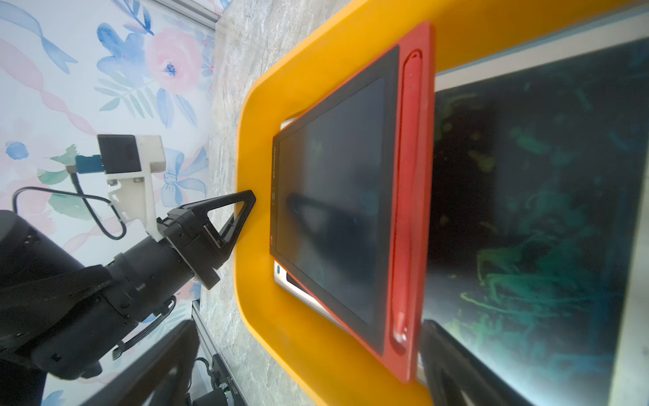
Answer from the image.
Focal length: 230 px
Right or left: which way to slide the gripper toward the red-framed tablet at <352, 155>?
Right
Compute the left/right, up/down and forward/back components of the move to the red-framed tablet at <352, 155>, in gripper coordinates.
2.7 cm to the right; 4.5 cm up; 9.1 cm forward
